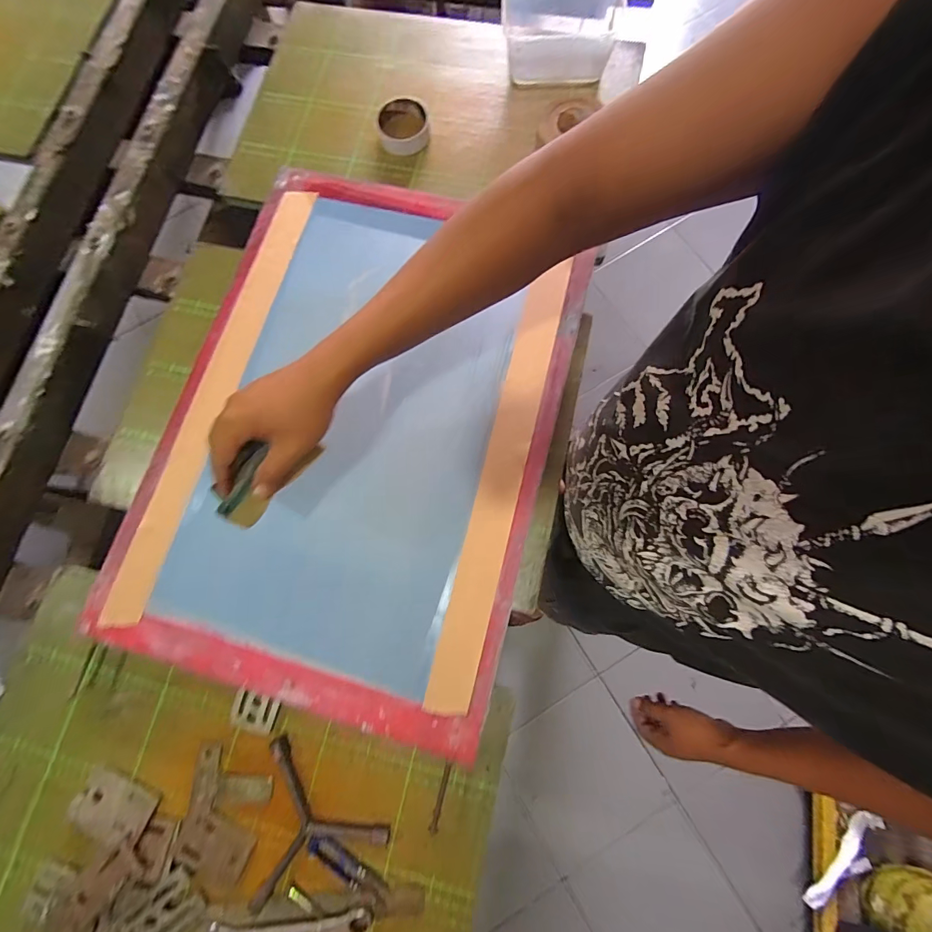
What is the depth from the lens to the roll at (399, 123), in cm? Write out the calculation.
Edge pixels: (402, 97), (402, 157)
Physical size across the line of sight ≈ 9.1 cm
Apparent size = 157 − 97 = 60 px
Focal length ≈ 410 px
Distance = focal length × physical size ÷ apparent size = 410 × 9.1 ÷ 60 = 62.2 cm
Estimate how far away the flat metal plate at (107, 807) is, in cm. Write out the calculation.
Edge pixels: (76, 794), (142, 833)
Physical size across the line of sight ≈ 8.4 cm
Apparent size = √((142 − 76)² + (833 − 794)²) = 77 px
Distance = focal length × physical size ÷ apparent size = 410 × 8.4 ÷ 77 = 44.7 cm
